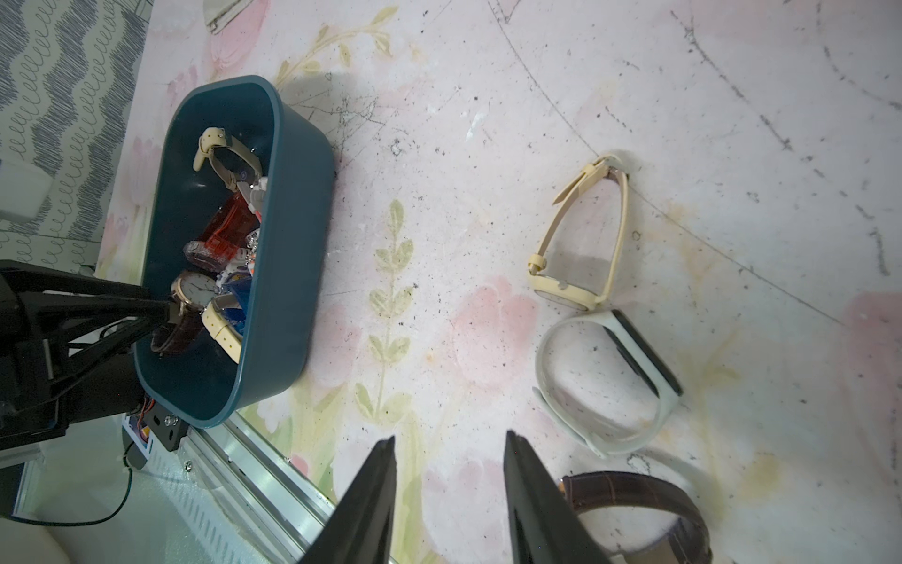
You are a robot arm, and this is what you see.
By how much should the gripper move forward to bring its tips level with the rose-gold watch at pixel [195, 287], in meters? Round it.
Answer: approx. 0.18 m
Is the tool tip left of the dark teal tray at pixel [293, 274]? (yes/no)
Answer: no
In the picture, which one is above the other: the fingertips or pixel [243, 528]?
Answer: the fingertips
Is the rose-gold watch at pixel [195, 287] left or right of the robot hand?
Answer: left
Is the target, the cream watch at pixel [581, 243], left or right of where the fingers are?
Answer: right
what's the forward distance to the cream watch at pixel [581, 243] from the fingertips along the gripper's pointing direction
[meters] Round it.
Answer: approx. 0.11 m
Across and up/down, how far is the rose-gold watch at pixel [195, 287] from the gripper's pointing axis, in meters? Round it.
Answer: left 0.23 m / down 0.05 m
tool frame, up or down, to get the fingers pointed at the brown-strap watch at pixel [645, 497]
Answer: down
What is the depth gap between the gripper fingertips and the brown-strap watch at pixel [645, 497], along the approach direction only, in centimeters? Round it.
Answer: approx. 2 cm
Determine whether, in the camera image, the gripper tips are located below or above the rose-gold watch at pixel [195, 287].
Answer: below
